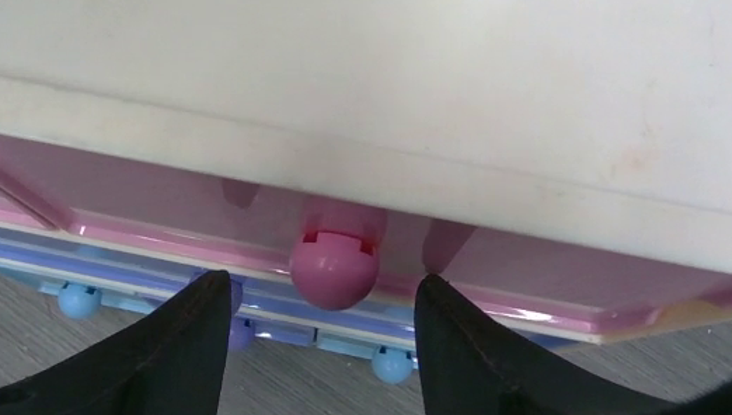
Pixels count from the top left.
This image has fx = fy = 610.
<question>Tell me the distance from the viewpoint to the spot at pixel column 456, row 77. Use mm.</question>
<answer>Maybe 102 mm.</answer>
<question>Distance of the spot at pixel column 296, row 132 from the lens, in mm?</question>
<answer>Estimated at 94 mm.</answer>
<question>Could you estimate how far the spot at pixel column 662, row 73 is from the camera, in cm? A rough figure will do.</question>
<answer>That's 11 cm.</answer>
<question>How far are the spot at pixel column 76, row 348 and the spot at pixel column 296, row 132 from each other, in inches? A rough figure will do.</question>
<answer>Best guess: 10 in.</answer>
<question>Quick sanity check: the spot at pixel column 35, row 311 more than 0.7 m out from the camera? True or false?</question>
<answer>False</answer>
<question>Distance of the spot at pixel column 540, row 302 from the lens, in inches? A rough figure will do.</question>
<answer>6 in.</answer>
